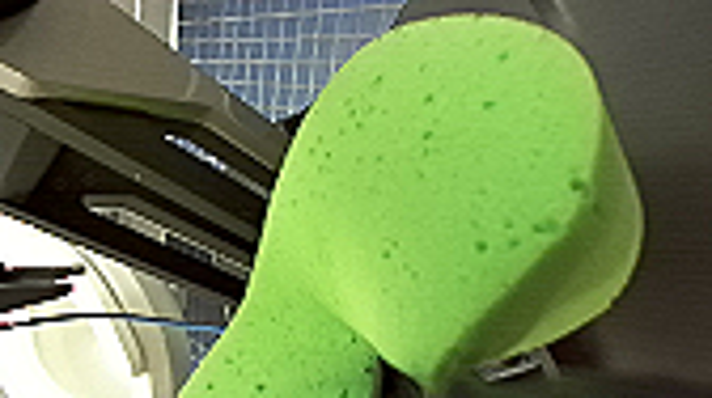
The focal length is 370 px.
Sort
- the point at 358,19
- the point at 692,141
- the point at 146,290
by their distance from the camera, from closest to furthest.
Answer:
the point at 692,141
the point at 146,290
the point at 358,19

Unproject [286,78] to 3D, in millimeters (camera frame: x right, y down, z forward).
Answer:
(-143, -297, 885)

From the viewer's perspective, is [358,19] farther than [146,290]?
Yes

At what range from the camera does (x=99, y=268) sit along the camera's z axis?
51.3 cm

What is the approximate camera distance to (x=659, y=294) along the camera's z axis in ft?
0.89

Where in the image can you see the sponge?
(447, 201)

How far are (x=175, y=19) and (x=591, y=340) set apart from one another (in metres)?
1.27

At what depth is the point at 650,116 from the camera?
282mm

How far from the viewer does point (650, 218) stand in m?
0.28

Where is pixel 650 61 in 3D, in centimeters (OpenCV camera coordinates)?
(23.5, -10.9, 28.3)

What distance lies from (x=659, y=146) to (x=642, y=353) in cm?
15.6

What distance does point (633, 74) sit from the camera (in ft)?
0.95

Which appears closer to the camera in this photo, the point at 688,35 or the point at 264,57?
the point at 688,35

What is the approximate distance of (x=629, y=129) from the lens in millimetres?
290

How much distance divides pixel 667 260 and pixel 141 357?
613mm

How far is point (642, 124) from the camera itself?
0.28 metres

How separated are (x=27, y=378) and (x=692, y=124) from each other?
928 millimetres

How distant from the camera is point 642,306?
27.7 cm
